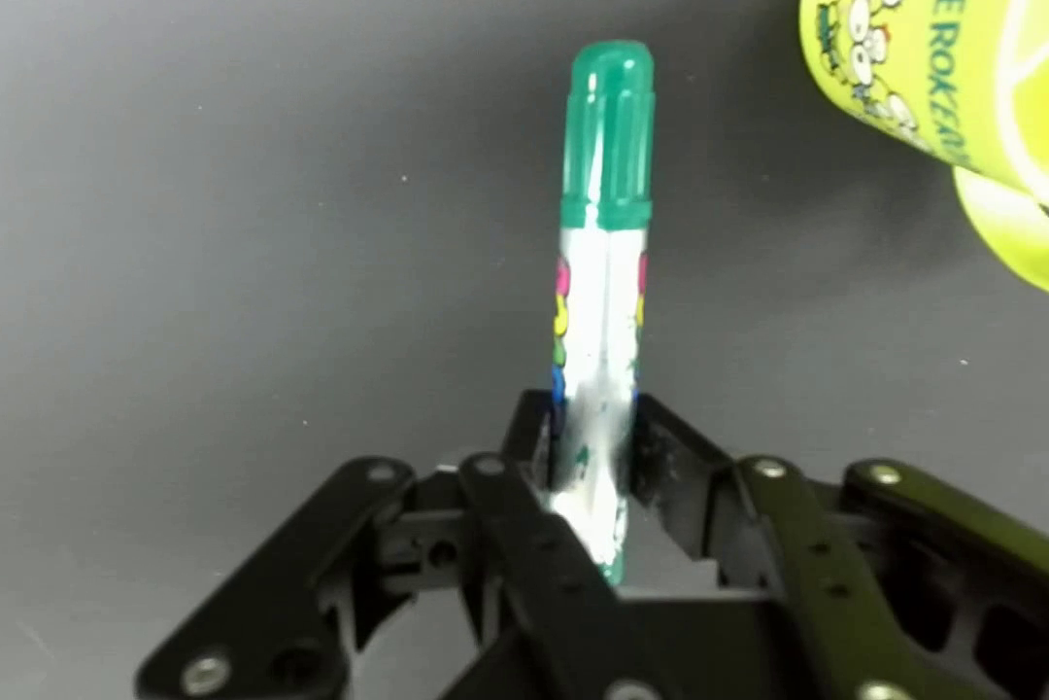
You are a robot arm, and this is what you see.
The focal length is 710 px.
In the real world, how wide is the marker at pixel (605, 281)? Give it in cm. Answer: 1.8 cm.
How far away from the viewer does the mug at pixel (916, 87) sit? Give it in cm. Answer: 16.1 cm.
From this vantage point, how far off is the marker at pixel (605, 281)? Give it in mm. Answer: 148 mm.
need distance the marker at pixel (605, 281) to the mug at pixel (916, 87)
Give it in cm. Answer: 8.7 cm.
